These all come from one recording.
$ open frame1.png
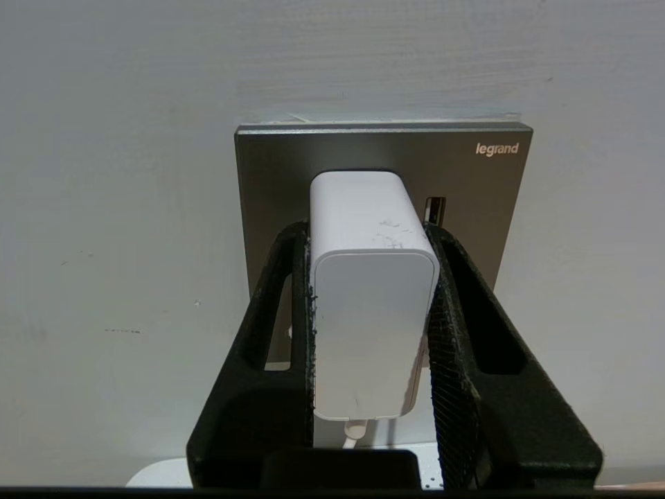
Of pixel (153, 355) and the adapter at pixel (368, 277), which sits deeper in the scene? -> pixel (153, 355)
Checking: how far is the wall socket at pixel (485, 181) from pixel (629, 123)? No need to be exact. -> 5 cm
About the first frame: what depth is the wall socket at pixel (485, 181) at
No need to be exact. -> 14 cm
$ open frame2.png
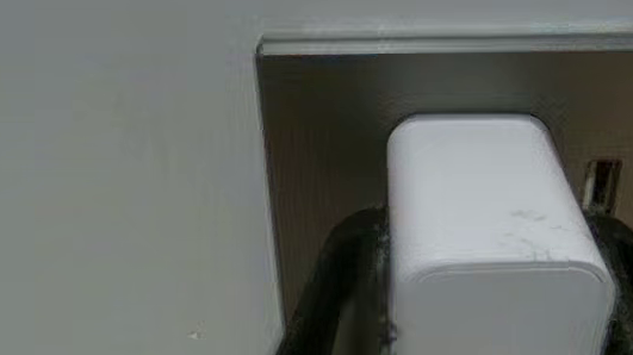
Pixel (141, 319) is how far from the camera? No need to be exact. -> 17 cm
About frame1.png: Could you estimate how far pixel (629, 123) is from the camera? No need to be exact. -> 14 cm
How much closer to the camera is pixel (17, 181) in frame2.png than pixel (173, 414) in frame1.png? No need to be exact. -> 4 cm
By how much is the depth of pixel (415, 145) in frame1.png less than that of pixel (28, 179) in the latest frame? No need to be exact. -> 2 cm
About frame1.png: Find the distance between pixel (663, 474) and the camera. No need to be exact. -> 25 cm
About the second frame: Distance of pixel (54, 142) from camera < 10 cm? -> no
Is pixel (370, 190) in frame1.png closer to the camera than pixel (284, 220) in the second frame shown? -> yes
